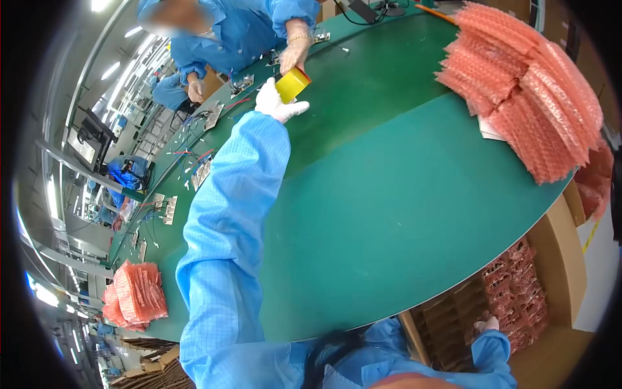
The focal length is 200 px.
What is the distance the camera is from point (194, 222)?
217 mm

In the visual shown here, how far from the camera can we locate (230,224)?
260mm

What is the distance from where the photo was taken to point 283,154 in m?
0.338

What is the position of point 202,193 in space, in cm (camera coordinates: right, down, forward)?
(-17.1, -0.3, 24.7)

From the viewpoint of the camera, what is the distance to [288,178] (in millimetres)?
457

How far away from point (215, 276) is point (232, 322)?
0.192ft

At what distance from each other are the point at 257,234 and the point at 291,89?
0.318 metres

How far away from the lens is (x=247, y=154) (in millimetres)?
294

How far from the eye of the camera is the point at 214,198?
0.803ft

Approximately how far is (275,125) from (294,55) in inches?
8.62

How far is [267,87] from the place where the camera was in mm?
371

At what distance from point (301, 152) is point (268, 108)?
147 mm

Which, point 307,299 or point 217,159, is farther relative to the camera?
point 307,299

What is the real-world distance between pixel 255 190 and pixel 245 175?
0.034m

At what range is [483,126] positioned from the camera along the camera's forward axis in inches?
11.81

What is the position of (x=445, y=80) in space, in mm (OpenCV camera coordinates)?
(281, -264, 337)

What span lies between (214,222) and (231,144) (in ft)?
0.424

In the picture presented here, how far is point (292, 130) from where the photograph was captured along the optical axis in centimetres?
52.4

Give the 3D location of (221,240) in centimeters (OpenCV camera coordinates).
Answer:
(-12.7, 5.7, 22.3)
